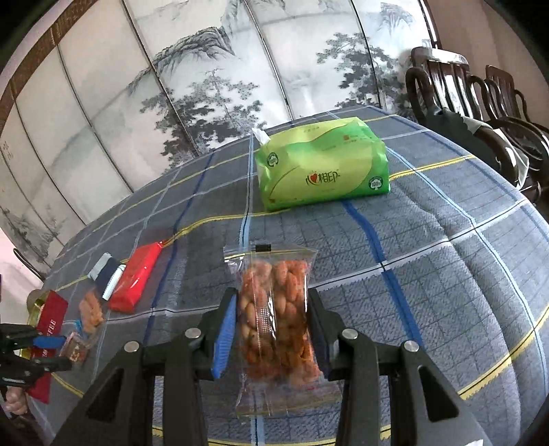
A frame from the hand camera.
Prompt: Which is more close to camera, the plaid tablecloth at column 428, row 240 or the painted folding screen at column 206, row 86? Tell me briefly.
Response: The plaid tablecloth, by the look of it.

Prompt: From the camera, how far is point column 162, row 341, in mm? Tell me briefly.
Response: 146 millimeters from the camera.

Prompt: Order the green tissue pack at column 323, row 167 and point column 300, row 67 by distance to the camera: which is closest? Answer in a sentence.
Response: The nearer one is the green tissue pack at column 323, row 167.

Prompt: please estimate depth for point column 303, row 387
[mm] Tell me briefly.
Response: Somewhere near 95 millimeters.

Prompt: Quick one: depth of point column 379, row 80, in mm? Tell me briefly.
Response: About 742 millimeters from the camera.

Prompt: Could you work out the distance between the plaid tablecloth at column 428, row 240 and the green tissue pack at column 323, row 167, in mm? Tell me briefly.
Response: roughly 110 millimeters

